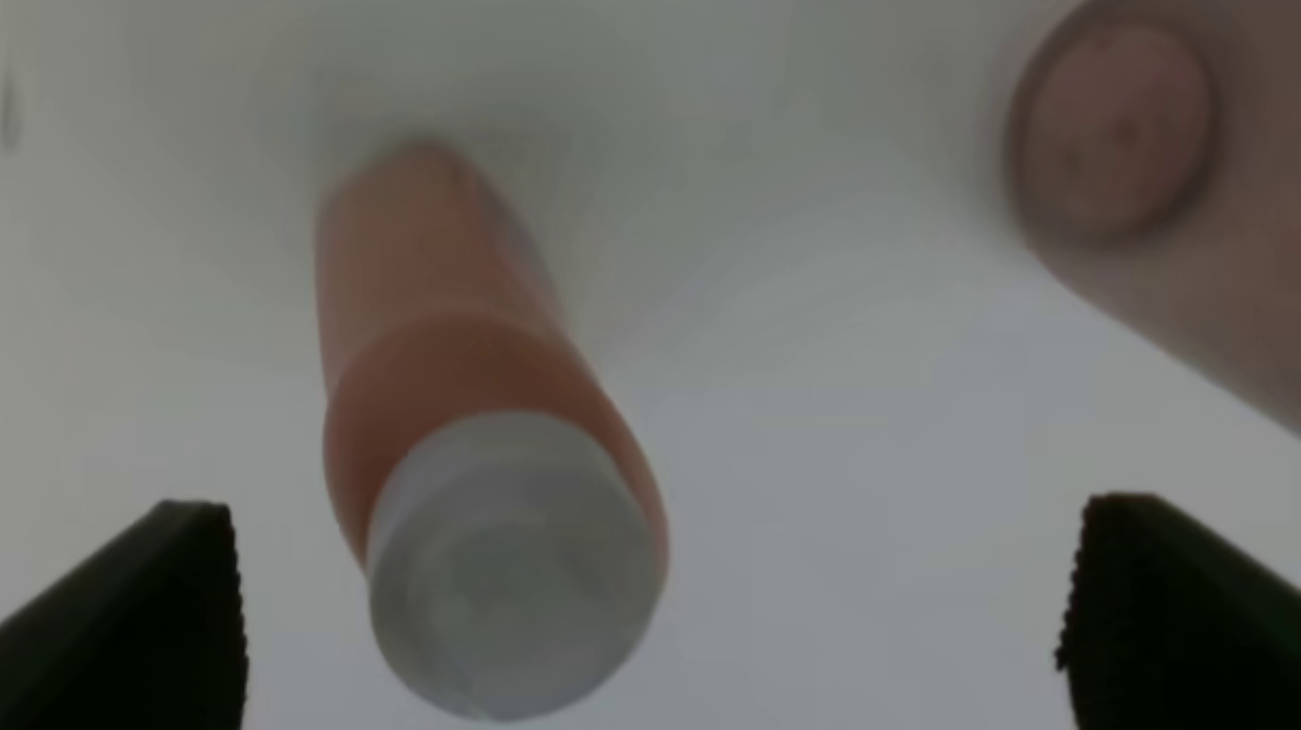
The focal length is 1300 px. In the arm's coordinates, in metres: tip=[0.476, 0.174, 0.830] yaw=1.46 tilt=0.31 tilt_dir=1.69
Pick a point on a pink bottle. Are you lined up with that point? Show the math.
Pink bottle: pixel (445, 344)
Spot straight below the gripper: (663, 539)
Offset right in the image ≈ -0.015 m
Offset up in the image ≈ 0.011 m
Image right, in the arm's axes = (cos(yaw), sin(yaw)) = (cos(1.46), sin(1.46)) = (0.111, 0.994)
Image up, in the arm's axes = (-sin(yaw), cos(yaw)) = (-0.994, 0.111)
Move = offset right × image right + offset up × image up = -0.015 × (0.111, 0.994) + 0.011 × (-0.994, 0.111) = (-0.013, -0.014) m
New position = tip + move = (0.476, 0.174) + (-0.013, -0.014) = (0.463, 0.160) m
Length of the move = √((-0.013)² + (-0.014)²) = 0.019 m
Lined up (within 0.02 m)? 0.019 < 0.02, so yes
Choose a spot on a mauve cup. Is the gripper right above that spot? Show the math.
Mauve cup: pixel (1130, 153)
Spot straight below the gripper: (663, 539)
Offset right in the image ≈ 0.100 m
Offset up in the image ≈ 0.010 m
Image right, in the arm's axes = (cos(yaw), sin(yaw)) = (cos(1.46), sin(1.46)) = (0.111, 0.994)
Image up, in the arm's axes = (-sin(yaw), cos(yaw)) = (-0.994, 0.111)
Move = offset right × image right + offset up × image up = 0.100 × (0.111, 0.994) + 0.010 × (-0.994, 0.111) = (0.001, 0.101) m
New position = tip + move = (0.476, 0.174) + (0.001, 0.101) = (0.477, 0.275) m
Length of the move = √(0.001² + 0.101²) = 0.101 m
Lined up (within 0.02 m)? 0.101 ≥ 0.02, so no
